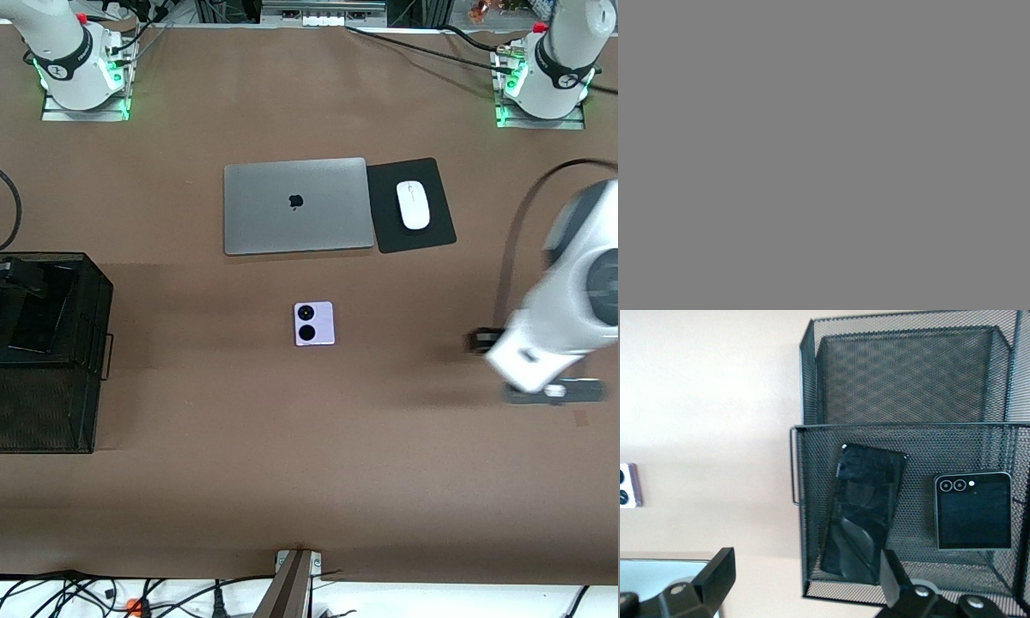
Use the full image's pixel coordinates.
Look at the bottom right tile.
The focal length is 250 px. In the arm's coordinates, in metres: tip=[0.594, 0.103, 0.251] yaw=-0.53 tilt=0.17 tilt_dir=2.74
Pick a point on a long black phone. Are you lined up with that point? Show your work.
Long black phone: at (863, 512)
Going straight down, the gripper lands at: (834, 502)
Error right in the picture ≈ 0.034 m
Error up in the picture ≈ -0.010 m
Picture right, in the arm's axes = (cos(yaw), sin(yaw)) = (cos(-0.53), sin(-0.53)) = (0.863, -0.506)
Picture up, in the arm's axes = (-sin(yaw), cos(yaw)) = (0.506, 0.863)
Move = error right · picture right + error up · picture up = 0.034 · (0.863, -0.506) + (-0.010) · (0.506, 0.863) = (0.024, -0.026) m
New position = tip + move = (0.594, 0.103) + (0.024, -0.026) = (0.618, 0.077) m
Length of the move = √(0.024² + (-0.026)²) = 0.035 m
Lined up (within 0.02 m)? 0.035 ≥ 0.02, so no
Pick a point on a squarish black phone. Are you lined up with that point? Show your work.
Squarish black phone: at (973, 511)
Going straight down, the gripper lands at: (834, 502)
Error right in the picture ≈ 0.145 m
Error up in the picture ≈ -0.001 m
Picture right, in the arm's axes = (cos(yaw), sin(yaw)) = (cos(-0.53), sin(-0.53)) = (0.863, -0.506)
Picture up, in the arm's axes = (-sin(yaw), cos(yaw)) = (0.506, 0.863)
Move = error right · picture right + error up · picture up = 0.145 · (0.863, -0.506) + (-0.001) · (0.506, 0.863) = (0.125, -0.074) m
New position = tip + move = (0.594, 0.103) + (0.125, -0.074) = (0.719, 0.029) m
Length of the move = √(0.125² + (-0.074)²) = 0.145 m
Lined up (within 0.02 m)? 0.145 ≥ 0.02, so no
